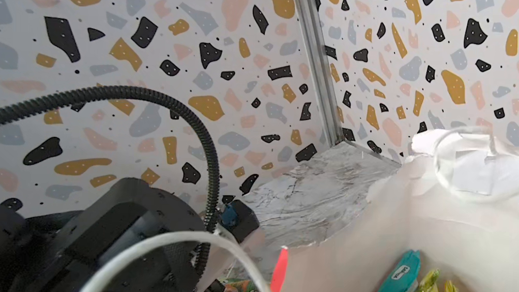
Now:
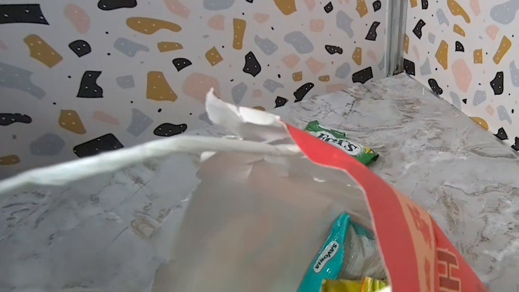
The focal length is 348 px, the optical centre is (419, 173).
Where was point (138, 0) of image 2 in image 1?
[63, 147]
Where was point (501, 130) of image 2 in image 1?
hidden
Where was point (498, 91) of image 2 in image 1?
hidden
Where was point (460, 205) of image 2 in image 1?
hidden
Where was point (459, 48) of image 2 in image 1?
[384, 109]
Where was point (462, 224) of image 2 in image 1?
hidden
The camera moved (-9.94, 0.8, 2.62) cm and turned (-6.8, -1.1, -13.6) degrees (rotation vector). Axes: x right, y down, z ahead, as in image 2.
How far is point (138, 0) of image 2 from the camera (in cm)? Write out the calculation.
In image 1: (63, 147)
Lens distortion: small, but non-square pixels can throw off triangulation
Estimated depth ≈ 50.8 cm
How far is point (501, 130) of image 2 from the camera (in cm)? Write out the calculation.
In image 1: hidden, so can't triangulate
Estimated depth ≈ 68.6 cm
